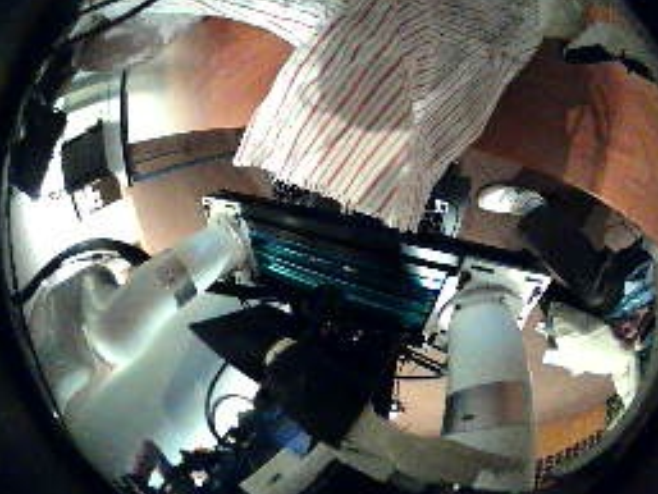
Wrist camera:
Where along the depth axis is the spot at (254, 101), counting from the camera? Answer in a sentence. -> From the lens, the spot at (254, 101) is about 15.4 cm away.
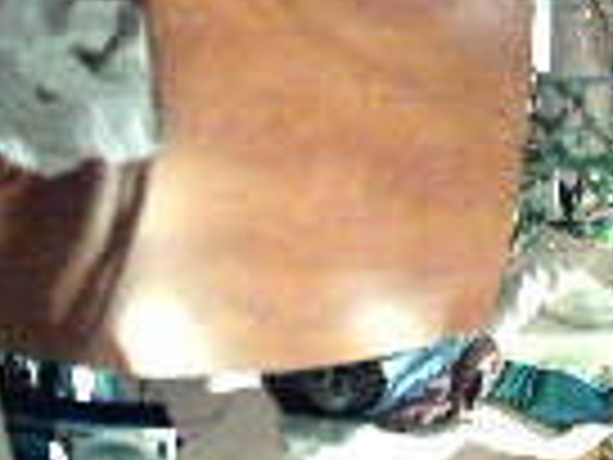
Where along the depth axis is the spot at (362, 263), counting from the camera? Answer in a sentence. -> From the lens, the spot at (362, 263) is about 36.9 cm away.
